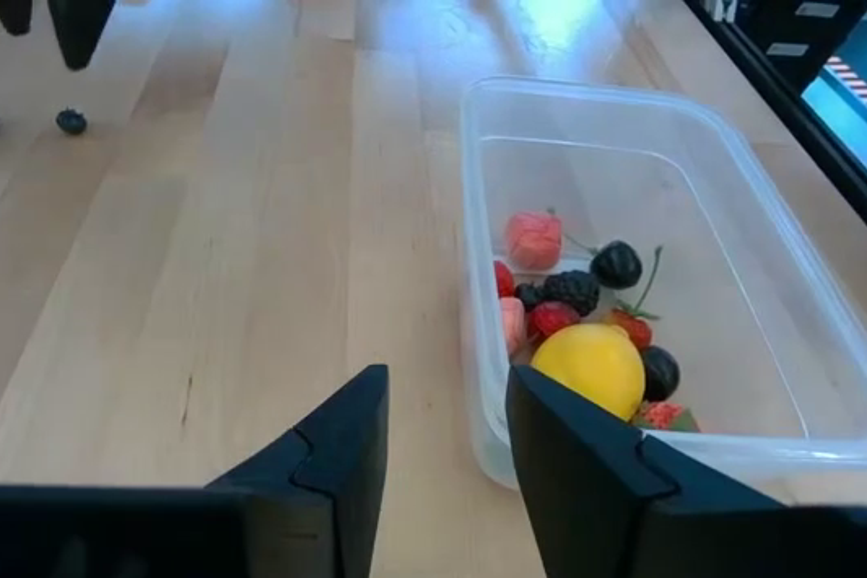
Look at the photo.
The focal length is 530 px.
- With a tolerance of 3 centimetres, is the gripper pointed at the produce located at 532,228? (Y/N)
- N
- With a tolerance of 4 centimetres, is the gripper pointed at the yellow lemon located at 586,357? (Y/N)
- N
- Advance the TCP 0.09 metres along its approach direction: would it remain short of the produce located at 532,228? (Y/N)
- Y
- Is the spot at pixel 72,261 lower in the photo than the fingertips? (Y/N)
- N.
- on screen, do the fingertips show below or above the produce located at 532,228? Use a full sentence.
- In the 2D image, the fingertips are below the produce located at 532,228.
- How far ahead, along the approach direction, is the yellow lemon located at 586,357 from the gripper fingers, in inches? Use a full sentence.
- Measured along the approach axis, the fingertips are short of the yellow lemon located at 586,357 by 4 inches.
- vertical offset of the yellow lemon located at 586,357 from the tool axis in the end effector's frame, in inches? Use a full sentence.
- The gripper's vertical error to the yellow lemon located at 586,357, expressed in its own frame, is 2 inches down.
